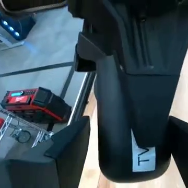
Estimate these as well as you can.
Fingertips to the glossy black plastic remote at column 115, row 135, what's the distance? My estimate: 0.024 m.
